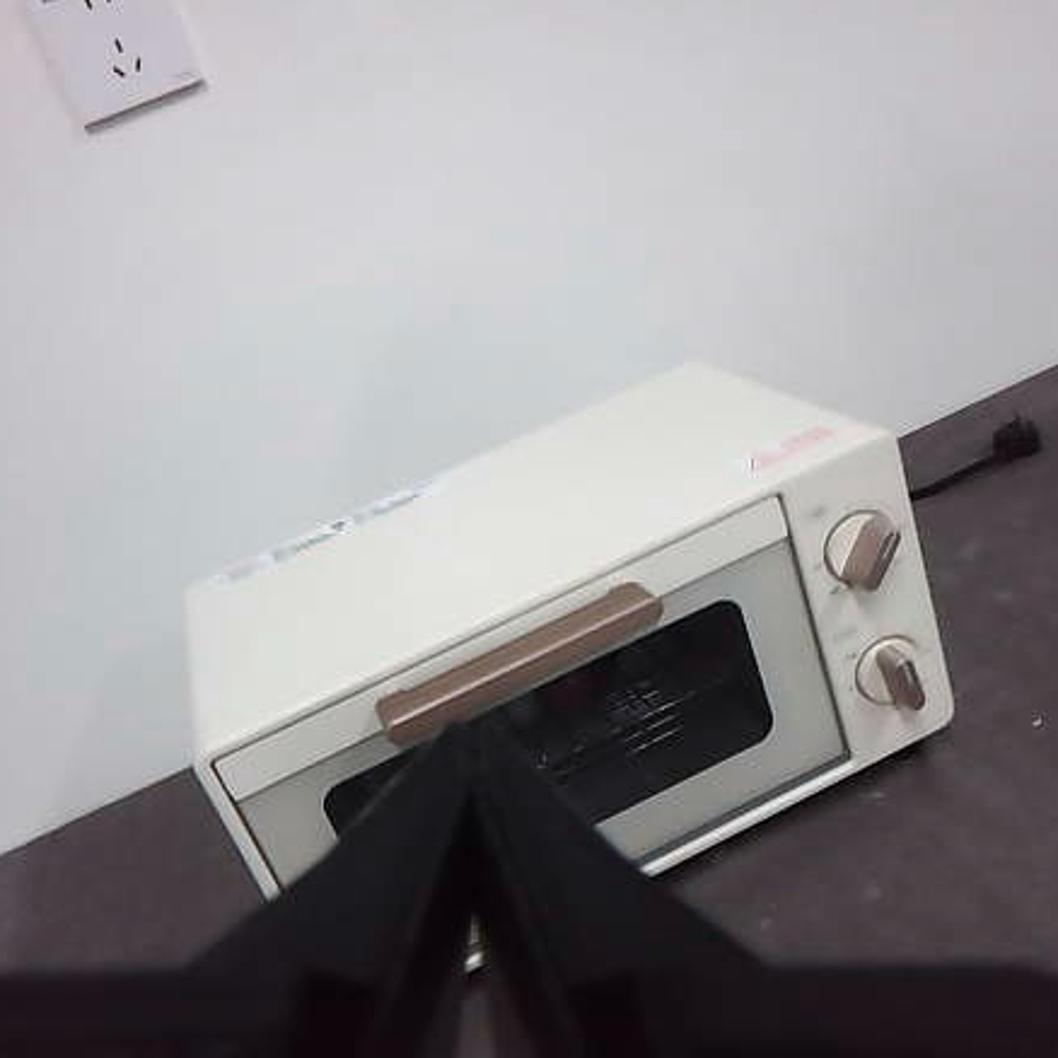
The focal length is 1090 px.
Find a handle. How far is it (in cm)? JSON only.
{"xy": [496, 675], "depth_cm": 47.5}
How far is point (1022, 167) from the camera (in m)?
0.938
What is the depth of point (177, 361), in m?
0.817
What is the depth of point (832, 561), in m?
0.536
